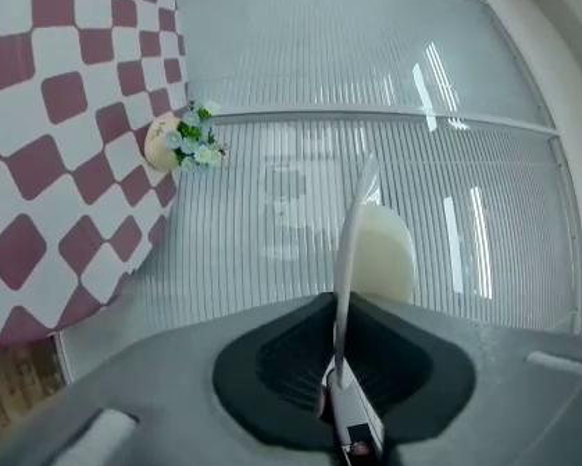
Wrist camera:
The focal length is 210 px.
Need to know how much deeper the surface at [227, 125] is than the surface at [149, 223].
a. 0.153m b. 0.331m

a. 0.153m

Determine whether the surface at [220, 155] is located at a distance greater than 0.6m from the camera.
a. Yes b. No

b. No

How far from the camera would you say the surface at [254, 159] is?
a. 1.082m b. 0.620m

b. 0.620m

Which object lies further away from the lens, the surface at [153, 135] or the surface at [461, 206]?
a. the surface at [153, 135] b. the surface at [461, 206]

b. the surface at [461, 206]

